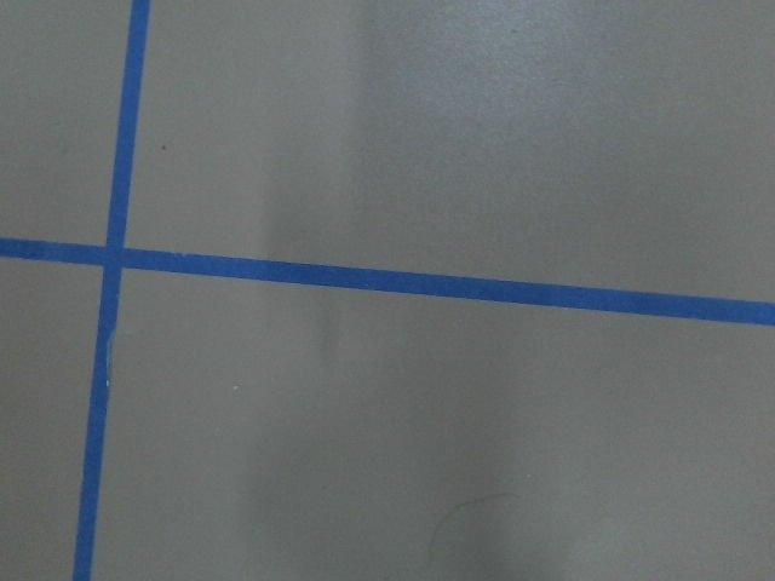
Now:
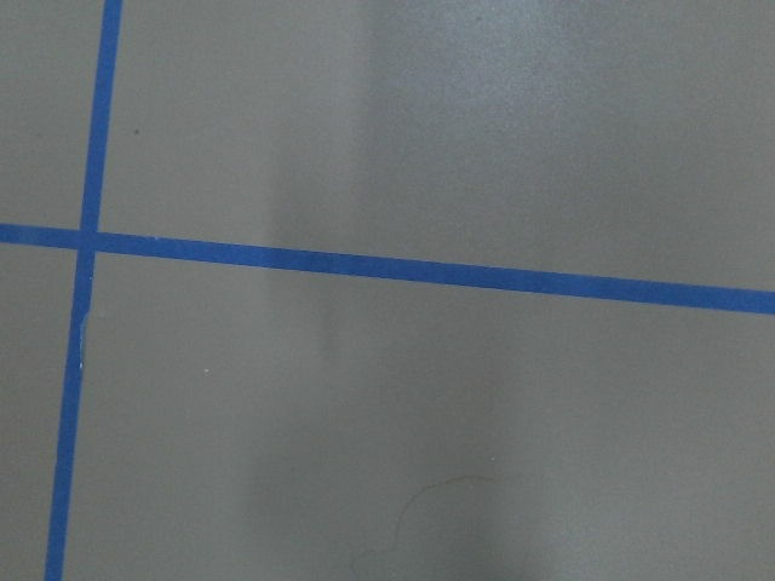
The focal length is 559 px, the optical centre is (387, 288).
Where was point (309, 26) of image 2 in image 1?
[338, 38]
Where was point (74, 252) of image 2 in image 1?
[100, 269]
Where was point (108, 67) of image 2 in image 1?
[133, 80]
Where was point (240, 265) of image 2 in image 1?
[269, 281]
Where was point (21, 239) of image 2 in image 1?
[45, 255]
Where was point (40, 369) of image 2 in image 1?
[66, 387]
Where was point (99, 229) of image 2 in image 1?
[126, 245]
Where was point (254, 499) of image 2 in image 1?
[285, 518]
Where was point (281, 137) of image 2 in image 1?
[310, 151]
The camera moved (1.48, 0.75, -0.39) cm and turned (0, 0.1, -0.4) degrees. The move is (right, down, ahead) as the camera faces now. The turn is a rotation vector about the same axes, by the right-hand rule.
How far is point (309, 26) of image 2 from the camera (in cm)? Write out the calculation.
Same point in image 1: (338, 38)
Lens distortion: small
Without the rotation = (338, 38) rotated by (0, -0.1, 0.4) degrees = (339, 38)
Disparity in x = 339 - 309 = 30 px
Pixels from centre = 339 - 387 = -48 px
Depth = (focal length · move right - pixels from centre · move ahead) / disparity = (559 · 1.48 - (-48) · (-0.39)) / 30 = (827.32 - 18.72) / 30 = 808.6 / 30 = 27.0 cm
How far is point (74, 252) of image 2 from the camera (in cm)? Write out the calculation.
Same point in image 1: (100, 269)
Lens distortion: small
Without the rotation = (100, 269) rotated by (0, -0.1, 0.4) degrees = (99, 267)
Disparity in x = 99 - 74 = 25 px
Pixels from centre = 99 - 387 = -288 px
Depth = (focal length · move right - pixels from centre · move ahead) / disparity = (559 · 1.48 - (-288) · (-0.39)) / 25 = (827.32 - 112.32) / 25 = 715 / 25 = 28.6 cm
